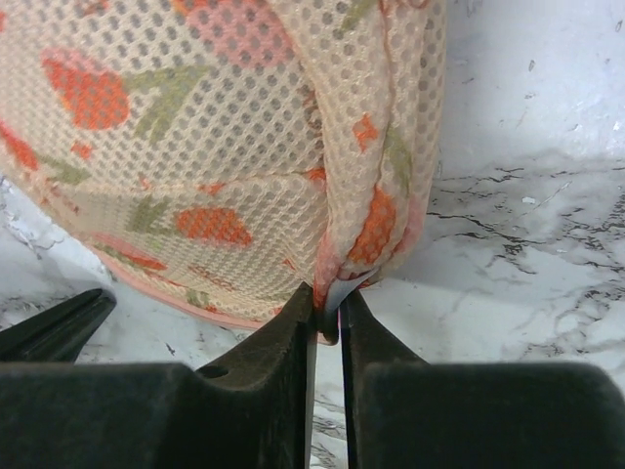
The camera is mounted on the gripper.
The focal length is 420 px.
Prompt: Which is at less depth: pixel (301, 413) or pixel (2, 142)?
Response: pixel (301, 413)

Prompt: Report the depth value at pixel (209, 420). Give it in inches. Number only.
Response: 1.8

Prompt: Work out which of pixel (286, 154) and pixel (189, 278) is closer to the camera.
Response: pixel (286, 154)

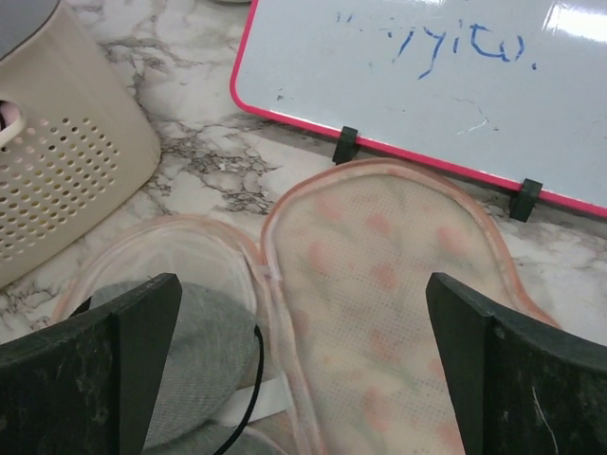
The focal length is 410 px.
Prompt: Which is at less depth: pixel (217, 194) or pixel (575, 48)?
Response: pixel (575, 48)

Prompt: Report the depth value at pixel (387, 341). Give it in inches. Number only.
Response: 11.9

Prompt: Work out which of pixel (533, 368) and pixel (490, 96) is closer to the camera.
Response: pixel (533, 368)

